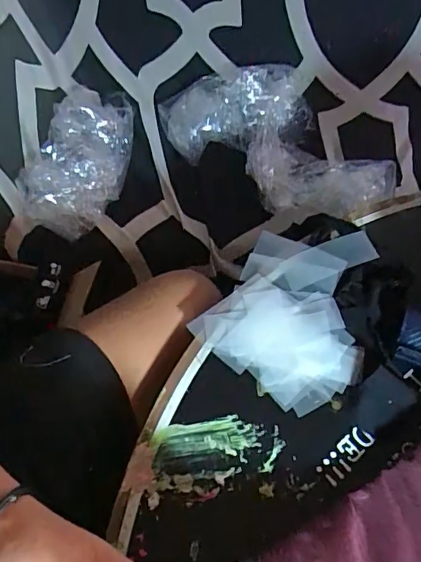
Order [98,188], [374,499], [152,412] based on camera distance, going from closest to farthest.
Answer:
1. [374,499]
2. [152,412]
3. [98,188]

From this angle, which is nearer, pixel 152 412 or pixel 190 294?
pixel 152 412

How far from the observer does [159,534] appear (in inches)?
16.50

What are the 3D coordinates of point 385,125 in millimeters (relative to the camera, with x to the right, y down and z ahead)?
(397, -353, 1135)

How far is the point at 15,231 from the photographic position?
0.985 metres

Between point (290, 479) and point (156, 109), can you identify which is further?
point (156, 109)

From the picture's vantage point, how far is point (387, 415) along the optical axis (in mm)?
463

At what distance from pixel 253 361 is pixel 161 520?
0.170 metres

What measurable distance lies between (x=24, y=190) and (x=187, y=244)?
1.021 ft

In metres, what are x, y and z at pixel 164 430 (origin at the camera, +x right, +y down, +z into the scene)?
(-0.043, 0.139, 0.462)

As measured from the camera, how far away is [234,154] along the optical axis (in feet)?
3.321

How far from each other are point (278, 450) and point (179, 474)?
0.092 metres

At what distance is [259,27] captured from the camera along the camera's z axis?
3.740 feet

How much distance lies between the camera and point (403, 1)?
1.058 metres

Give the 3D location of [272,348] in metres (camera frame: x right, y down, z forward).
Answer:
(0.063, 0.069, 0.506)

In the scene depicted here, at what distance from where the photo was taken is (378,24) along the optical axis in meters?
1.086

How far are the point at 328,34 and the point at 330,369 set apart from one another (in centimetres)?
86.7

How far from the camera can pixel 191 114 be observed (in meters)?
1.005

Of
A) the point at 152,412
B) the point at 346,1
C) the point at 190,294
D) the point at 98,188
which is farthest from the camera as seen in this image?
the point at 346,1

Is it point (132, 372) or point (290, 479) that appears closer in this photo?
point (290, 479)

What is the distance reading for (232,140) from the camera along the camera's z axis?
105.4 centimetres

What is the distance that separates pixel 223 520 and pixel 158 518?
56 millimetres

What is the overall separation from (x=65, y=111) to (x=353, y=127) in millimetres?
620
